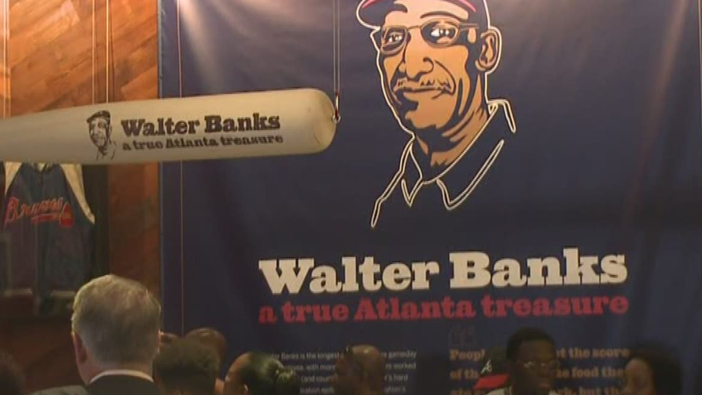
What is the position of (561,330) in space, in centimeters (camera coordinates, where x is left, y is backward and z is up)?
(-93, -576, -58)

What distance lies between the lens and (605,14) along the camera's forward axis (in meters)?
5.78

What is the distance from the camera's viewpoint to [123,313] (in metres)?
2.77

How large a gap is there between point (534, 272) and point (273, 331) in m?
1.28

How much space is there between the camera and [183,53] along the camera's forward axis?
6.46 m

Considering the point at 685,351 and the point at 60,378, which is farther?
the point at 60,378

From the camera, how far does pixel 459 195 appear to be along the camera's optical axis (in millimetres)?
5961

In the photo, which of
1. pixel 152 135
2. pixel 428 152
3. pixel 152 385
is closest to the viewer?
pixel 152 385

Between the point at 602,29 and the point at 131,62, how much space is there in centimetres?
235

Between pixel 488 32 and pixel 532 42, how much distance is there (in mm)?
212

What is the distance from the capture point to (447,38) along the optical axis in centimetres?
605

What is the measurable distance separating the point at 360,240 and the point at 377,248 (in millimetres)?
92

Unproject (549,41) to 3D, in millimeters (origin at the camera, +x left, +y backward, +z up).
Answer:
(-890, -5898, 702)

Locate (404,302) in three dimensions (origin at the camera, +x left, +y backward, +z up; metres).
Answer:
(-0.25, -6.03, -0.48)

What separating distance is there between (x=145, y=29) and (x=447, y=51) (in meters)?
1.57

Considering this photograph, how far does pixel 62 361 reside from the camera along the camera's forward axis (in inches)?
261

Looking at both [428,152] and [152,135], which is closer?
[152,135]

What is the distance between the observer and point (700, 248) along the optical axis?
556 cm

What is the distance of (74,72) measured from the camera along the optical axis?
263 inches

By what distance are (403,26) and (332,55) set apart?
0.37 m

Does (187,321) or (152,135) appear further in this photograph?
(187,321)

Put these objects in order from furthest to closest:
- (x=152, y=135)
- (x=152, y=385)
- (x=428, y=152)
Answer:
1. (x=428, y=152)
2. (x=152, y=135)
3. (x=152, y=385)

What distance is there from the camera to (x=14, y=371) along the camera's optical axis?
3.66 meters
